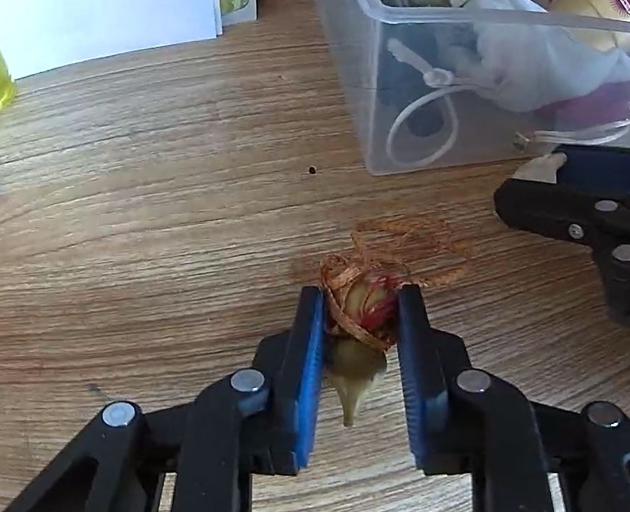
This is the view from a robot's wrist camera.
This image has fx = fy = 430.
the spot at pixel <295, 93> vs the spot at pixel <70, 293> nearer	spot at pixel <70, 293>
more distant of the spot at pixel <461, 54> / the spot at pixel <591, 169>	spot at pixel <591, 169>
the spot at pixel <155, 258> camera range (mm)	144
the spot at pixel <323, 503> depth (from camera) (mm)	103
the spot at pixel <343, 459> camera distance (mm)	110
